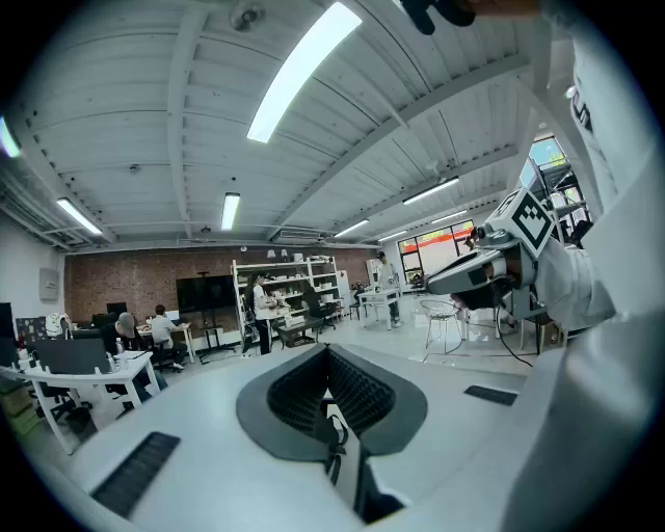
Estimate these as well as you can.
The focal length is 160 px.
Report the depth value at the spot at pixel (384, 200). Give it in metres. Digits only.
3.484

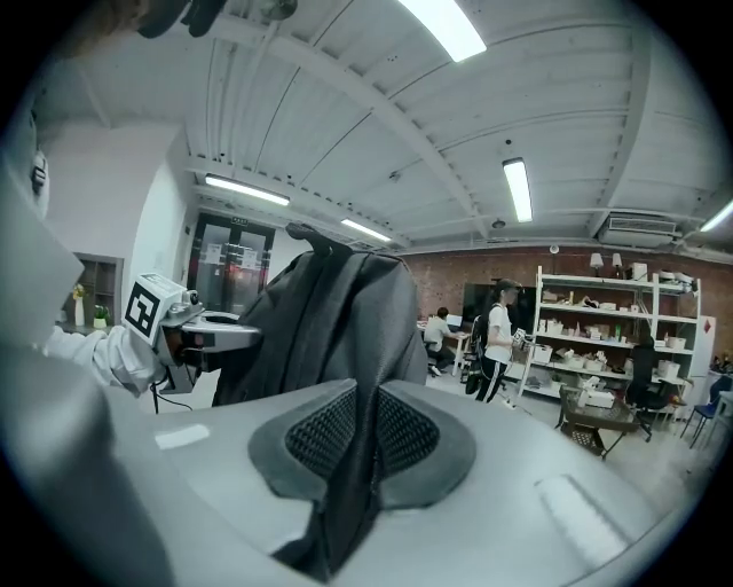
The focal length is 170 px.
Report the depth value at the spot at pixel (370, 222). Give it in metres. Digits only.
3.482

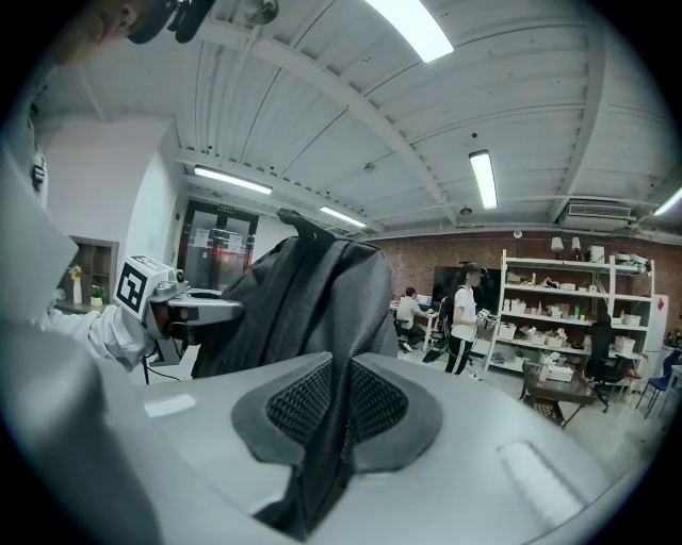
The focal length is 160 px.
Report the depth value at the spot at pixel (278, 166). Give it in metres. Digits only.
2.148

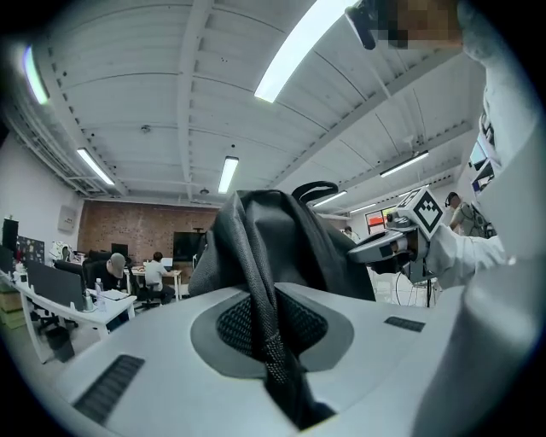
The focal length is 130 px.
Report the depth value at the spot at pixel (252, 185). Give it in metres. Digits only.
3.288

